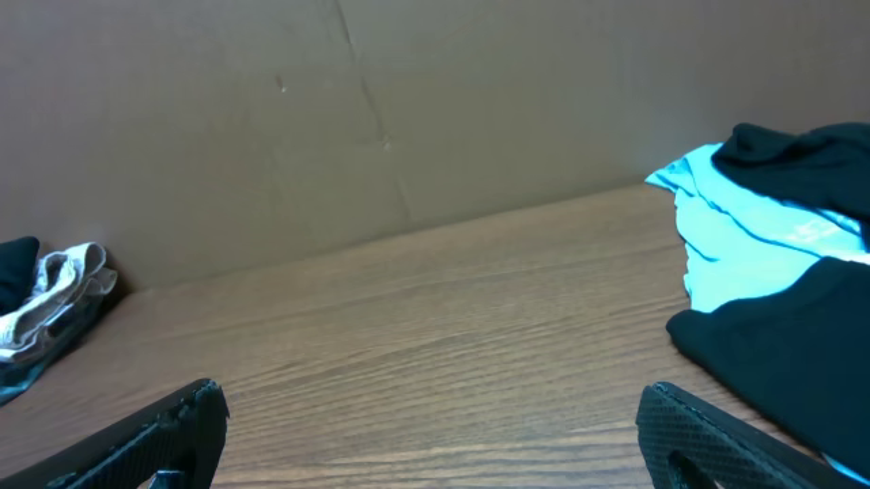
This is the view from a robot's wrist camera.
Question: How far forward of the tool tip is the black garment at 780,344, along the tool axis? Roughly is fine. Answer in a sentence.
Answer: The axial distance from the jaws to the black garment at 780,344 is 166 mm.

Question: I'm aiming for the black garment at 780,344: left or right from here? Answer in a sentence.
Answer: The lateral correction needed for the black garment at 780,344 is to the right.

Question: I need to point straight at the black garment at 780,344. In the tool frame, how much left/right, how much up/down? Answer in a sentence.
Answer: In the tool frame, pointing the fingers straight at the black garment at 780,344 calls for a shift of 232 mm right and 111 mm down.

